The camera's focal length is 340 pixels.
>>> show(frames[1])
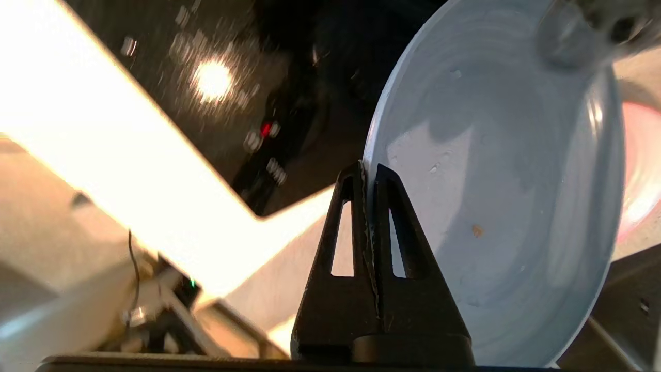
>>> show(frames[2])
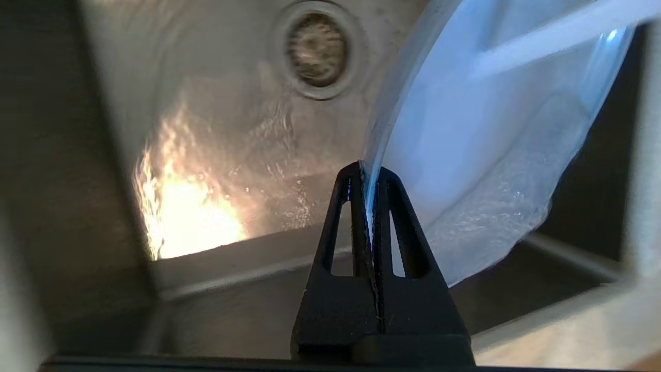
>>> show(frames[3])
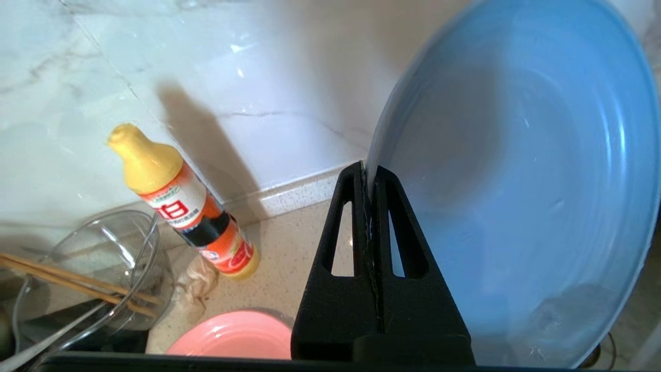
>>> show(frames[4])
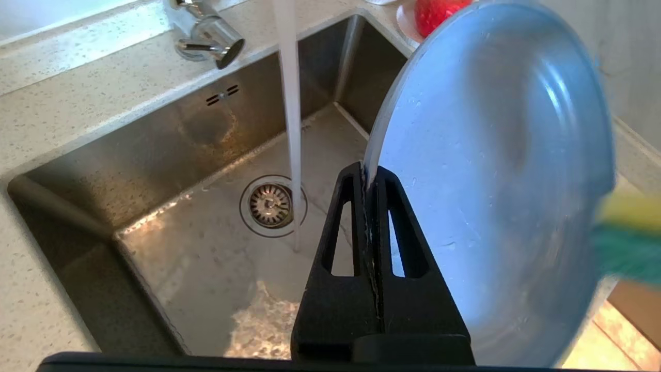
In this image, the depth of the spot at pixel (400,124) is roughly 147 millimeters.
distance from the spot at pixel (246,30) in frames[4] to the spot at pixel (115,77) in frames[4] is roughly 175 millimeters
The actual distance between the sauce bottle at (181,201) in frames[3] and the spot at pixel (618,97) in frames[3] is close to 331 millimeters.
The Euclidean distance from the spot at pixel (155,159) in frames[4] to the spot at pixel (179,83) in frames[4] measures 112 millimeters.
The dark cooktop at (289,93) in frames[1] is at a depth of 244 millimeters.
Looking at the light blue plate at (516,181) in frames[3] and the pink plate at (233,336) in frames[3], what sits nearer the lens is the light blue plate.
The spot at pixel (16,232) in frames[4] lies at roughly 314 millimeters from the camera.
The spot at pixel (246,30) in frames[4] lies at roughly 461 millimeters from the camera.
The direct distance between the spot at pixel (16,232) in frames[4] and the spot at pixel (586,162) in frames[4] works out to 464 millimeters.
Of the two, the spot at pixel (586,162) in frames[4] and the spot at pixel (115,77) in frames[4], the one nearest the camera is the spot at pixel (586,162) in frames[4].
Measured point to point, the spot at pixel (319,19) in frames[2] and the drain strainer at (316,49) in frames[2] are 36 millimeters apart.
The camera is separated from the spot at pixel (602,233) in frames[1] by 206 millimeters.
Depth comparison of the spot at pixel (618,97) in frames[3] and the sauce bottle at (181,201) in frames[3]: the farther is the sauce bottle at (181,201) in frames[3].
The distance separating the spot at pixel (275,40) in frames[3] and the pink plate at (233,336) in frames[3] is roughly 325 millimeters.
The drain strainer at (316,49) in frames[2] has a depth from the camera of 422 millimeters.
